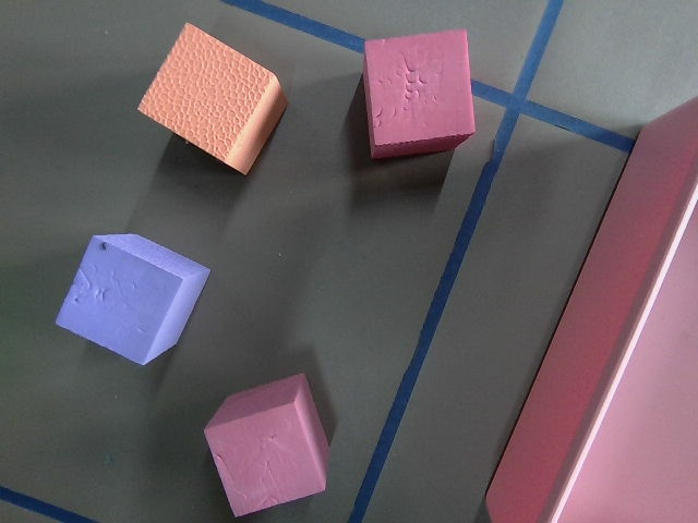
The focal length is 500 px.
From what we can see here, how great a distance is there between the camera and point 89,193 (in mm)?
359

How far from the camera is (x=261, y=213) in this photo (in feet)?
1.178

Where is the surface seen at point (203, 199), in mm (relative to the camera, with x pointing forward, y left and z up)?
(359, 105, 43)

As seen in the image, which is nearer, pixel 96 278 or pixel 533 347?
pixel 96 278

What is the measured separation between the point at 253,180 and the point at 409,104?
125 mm

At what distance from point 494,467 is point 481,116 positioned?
0.255 meters

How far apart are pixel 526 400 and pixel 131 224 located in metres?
0.311

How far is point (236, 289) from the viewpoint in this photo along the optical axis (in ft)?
1.189

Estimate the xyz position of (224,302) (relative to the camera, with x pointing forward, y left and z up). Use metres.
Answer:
(0.363, 0.091, -0.031)

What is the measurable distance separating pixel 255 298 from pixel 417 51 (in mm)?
196

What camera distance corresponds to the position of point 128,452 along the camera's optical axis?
1.215 feet

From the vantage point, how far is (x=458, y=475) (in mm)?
369

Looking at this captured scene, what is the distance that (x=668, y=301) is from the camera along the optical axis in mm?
358

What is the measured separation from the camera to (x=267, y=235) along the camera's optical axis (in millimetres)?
360

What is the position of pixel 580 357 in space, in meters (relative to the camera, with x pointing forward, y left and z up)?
(0.309, -0.141, -0.060)

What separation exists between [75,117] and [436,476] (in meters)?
0.366

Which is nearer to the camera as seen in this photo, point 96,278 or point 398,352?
point 96,278

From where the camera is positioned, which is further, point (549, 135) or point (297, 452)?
point (549, 135)

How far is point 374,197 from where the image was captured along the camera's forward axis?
0.358m

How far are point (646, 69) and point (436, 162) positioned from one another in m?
0.159

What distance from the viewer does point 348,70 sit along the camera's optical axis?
0.353 m
